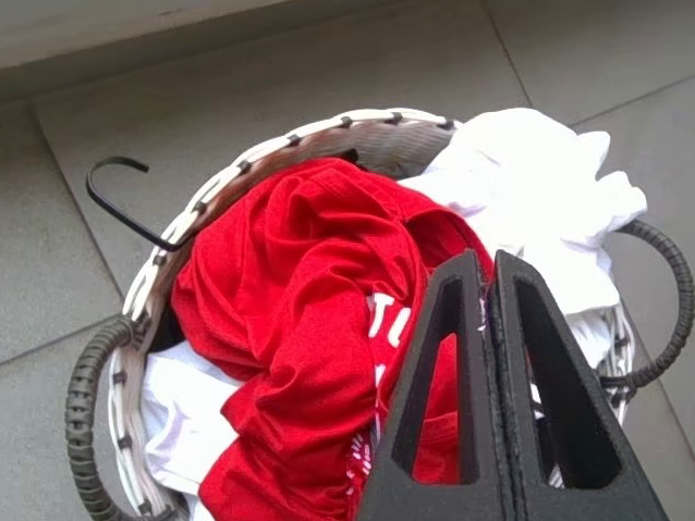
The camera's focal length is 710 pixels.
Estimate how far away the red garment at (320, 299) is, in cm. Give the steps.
True size ≈ 22.3 cm
Edge pixels: (211, 512), (384, 177)
Apparent size = √((384 - 211)² + (512 - 177)²) = 377 px
Distance = focal length · true size / apparent size = 710 · 22.3 / 377 = 42.0 cm
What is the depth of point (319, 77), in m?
0.860
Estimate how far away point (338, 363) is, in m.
0.375
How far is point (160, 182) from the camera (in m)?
0.762
